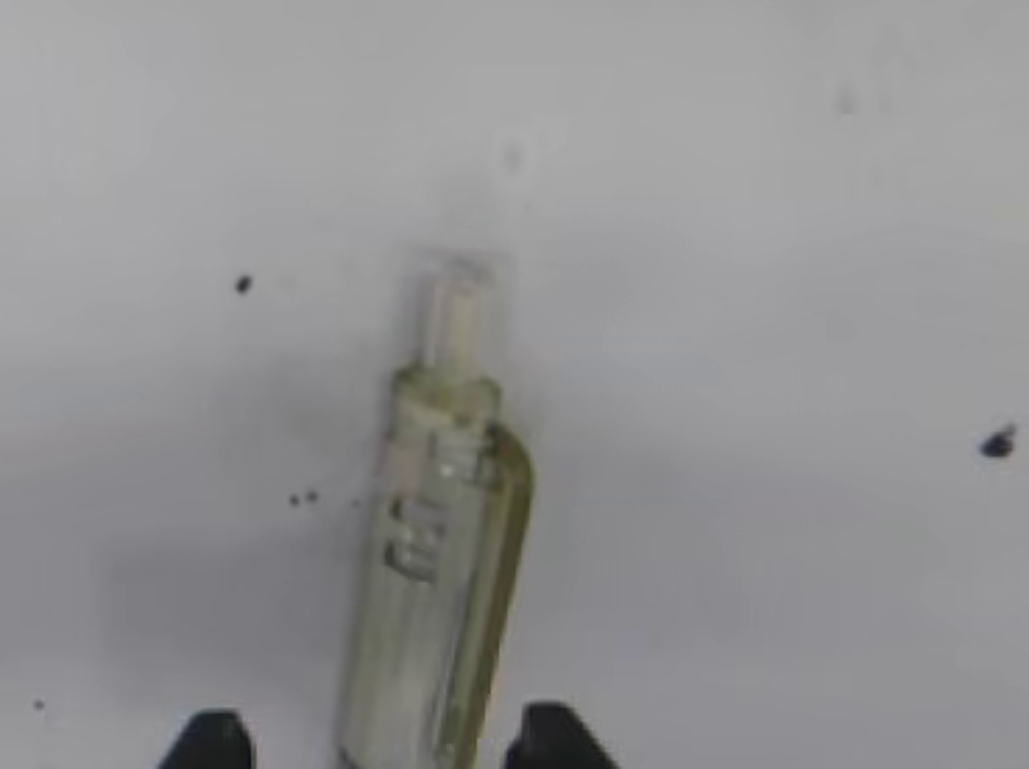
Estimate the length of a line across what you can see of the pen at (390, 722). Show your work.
Physical size: about 1.6 cm
Edges: (335, 714), (481, 736)
Size in the image = sqrt((481 - 335)^2 + (736 - 714)^2) = 148 px
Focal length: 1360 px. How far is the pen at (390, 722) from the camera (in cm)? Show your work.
Depth = focal length * physical size / size in the image = 1360 * 1.6 / 148 = 14.7 cm
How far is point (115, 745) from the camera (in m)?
0.154
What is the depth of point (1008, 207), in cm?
13.3
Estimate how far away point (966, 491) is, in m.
0.143
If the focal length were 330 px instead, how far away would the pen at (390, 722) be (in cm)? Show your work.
Depth = focal length * physical size / size in the image = 330 * 1.6 / 148 = 3.6 cm
